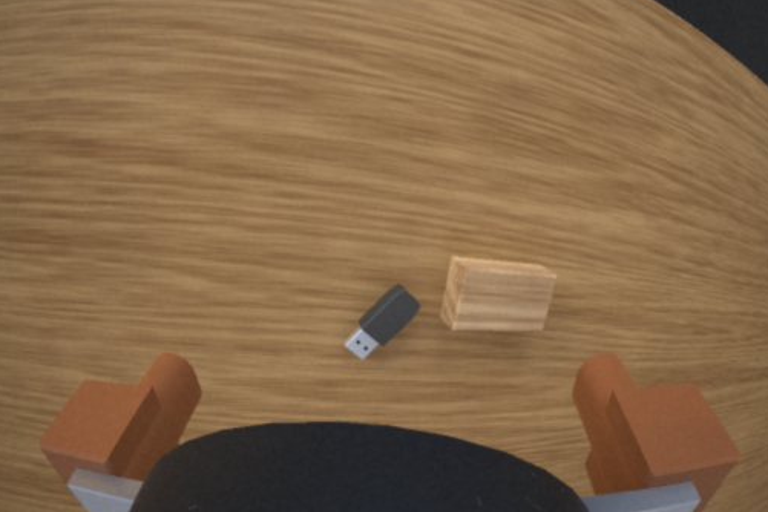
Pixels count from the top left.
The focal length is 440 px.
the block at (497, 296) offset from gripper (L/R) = 5 centimetres right.
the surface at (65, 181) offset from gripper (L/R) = 14 centimetres left.
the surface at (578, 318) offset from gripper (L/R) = 11 centimetres right.
